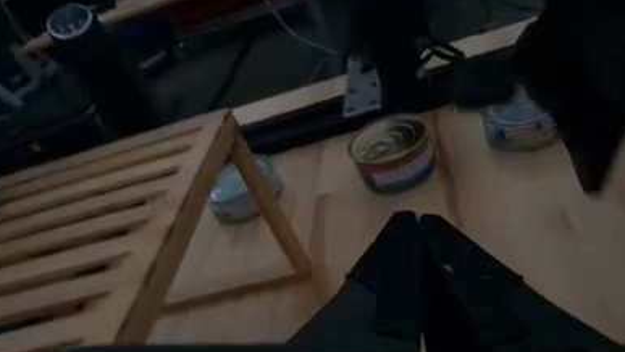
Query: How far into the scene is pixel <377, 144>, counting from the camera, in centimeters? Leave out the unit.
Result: 53.3
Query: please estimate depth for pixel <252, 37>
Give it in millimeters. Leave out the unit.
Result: 3910
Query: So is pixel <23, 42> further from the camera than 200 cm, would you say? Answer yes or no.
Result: yes
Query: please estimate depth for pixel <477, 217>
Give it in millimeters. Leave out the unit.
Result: 446
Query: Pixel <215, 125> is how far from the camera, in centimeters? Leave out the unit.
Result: 38.4
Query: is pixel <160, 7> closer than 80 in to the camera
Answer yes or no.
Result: no
